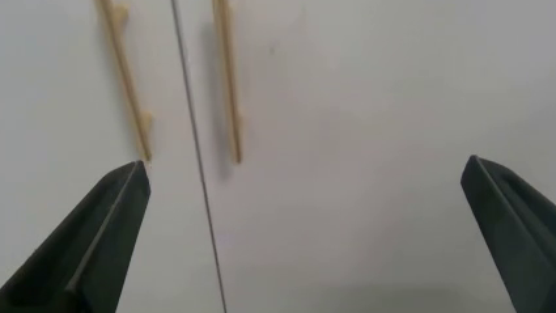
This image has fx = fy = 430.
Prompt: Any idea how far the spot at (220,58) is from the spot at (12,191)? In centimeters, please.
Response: 26.6 centimeters

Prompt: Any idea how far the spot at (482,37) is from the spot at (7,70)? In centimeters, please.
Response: 36.7 centimeters

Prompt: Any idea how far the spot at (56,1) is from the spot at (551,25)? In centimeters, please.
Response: 35.4 centimeters

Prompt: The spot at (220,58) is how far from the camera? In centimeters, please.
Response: 33.5 centimeters

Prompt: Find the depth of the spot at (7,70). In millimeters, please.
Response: 338 millimeters

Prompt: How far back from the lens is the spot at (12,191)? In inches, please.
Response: 16.7 inches

